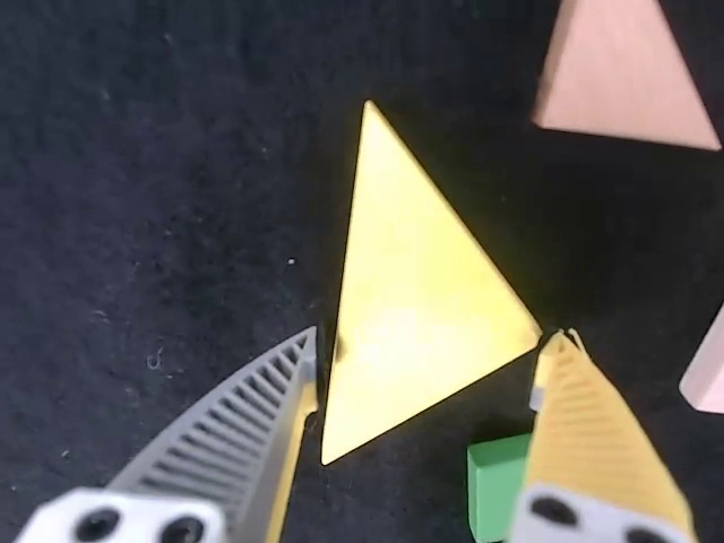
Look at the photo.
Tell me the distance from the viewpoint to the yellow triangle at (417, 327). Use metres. 0.11 metres
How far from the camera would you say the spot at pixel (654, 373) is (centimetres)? 13 centimetres
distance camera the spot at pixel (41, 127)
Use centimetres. 10 centimetres
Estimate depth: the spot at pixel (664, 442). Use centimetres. 15 centimetres
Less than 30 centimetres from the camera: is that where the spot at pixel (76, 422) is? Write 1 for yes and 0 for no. 1
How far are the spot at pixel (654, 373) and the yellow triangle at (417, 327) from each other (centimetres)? 7 centimetres
